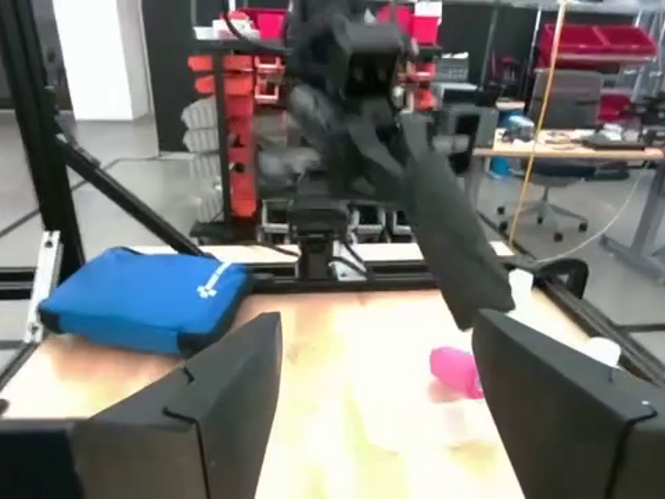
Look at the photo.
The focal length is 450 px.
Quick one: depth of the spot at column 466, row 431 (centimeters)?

44.1 centimeters

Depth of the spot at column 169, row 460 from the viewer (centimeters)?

5.0 centimeters

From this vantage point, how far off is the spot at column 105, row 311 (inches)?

20.8 inches

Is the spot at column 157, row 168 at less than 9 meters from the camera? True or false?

true

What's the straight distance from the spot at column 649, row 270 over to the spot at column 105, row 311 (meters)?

3.072 meters

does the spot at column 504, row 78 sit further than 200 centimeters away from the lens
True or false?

true

